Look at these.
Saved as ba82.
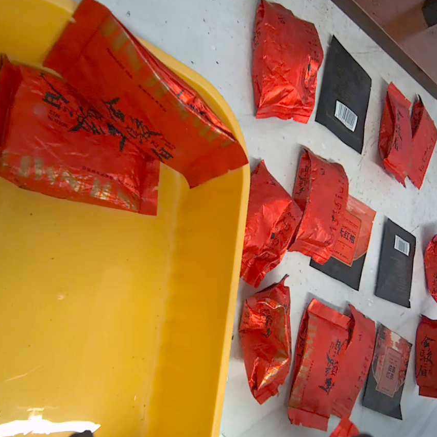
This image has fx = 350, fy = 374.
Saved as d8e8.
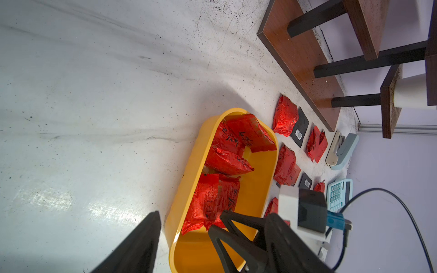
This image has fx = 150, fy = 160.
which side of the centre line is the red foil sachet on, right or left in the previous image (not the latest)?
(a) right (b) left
a
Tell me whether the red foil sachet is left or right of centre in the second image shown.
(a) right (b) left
a
